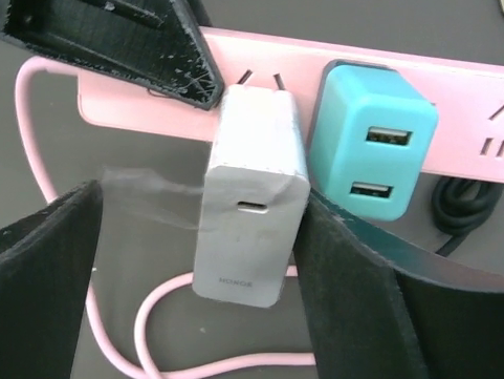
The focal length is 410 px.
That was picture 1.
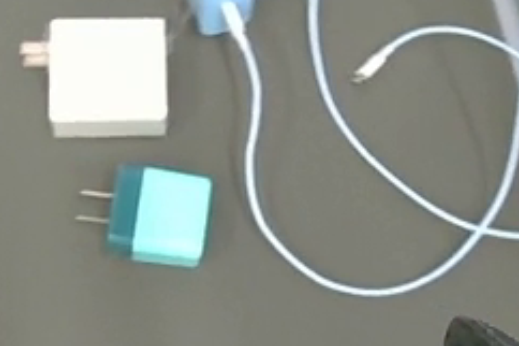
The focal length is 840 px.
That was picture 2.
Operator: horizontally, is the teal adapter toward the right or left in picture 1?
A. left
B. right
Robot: B
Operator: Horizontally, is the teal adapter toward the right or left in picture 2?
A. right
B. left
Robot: B
